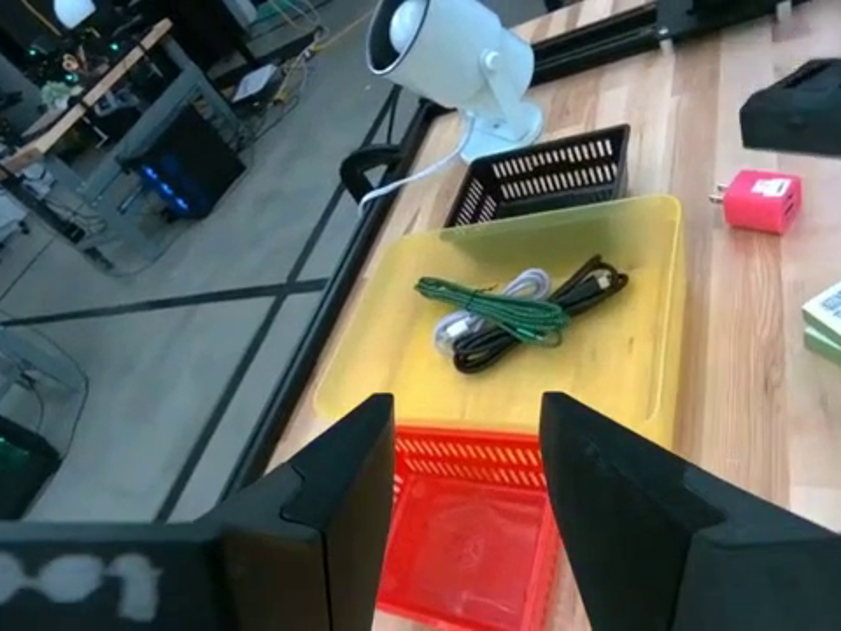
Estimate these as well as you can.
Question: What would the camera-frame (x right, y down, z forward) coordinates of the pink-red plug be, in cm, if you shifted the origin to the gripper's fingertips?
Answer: (22.4, -10.3, 27.8)

